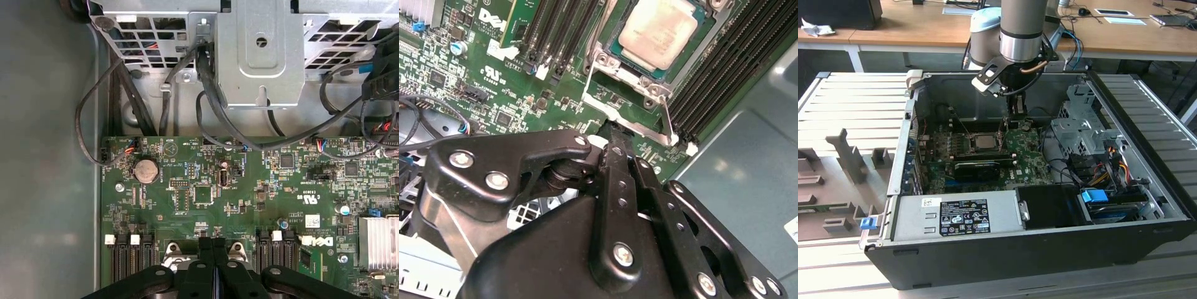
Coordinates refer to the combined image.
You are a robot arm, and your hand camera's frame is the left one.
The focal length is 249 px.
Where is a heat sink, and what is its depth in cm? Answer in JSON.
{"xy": [380, 240], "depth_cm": 20.6}
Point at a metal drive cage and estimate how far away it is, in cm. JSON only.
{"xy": [259, 49], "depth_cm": 13.7}
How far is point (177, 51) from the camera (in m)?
0.19
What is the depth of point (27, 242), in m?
0.12
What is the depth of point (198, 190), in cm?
21.6
